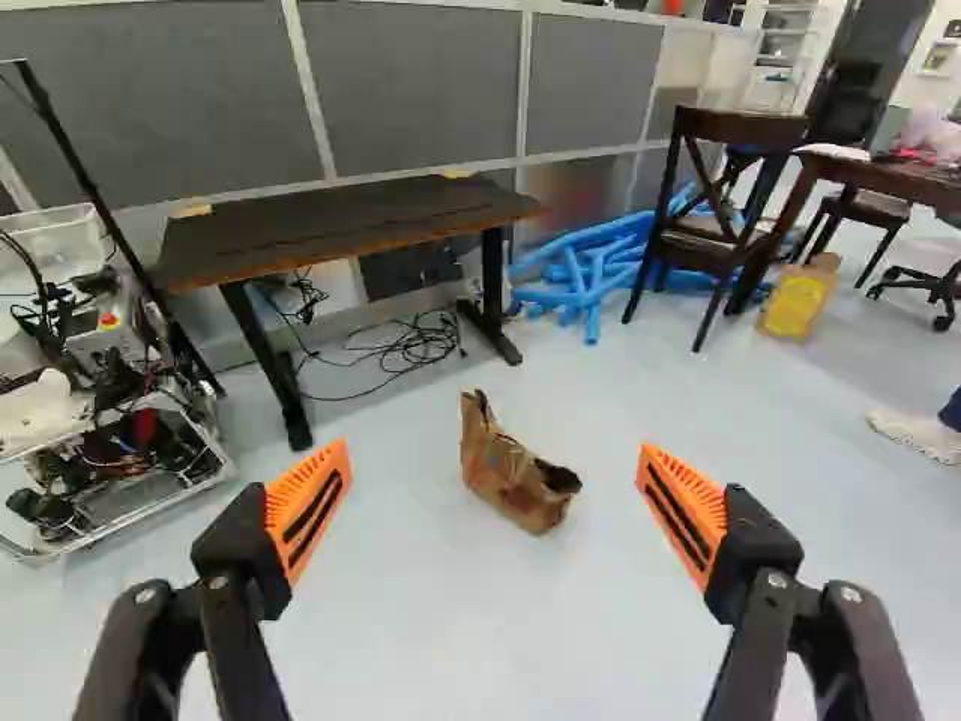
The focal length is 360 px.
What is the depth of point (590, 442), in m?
1.27
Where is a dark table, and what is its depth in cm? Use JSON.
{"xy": [346, 224], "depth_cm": 105.4}
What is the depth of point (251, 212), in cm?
114.4
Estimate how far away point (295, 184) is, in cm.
134.4
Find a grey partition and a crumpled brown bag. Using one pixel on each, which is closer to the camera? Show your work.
Grey partition: pixel (415, 81), depth ≈ 134.9 cm
Crumpled brown bag: pixel (506, 469), depth ≈ 94.0 cm
Depths: 94.0 < 134.9
Answer: crumpled brown bag
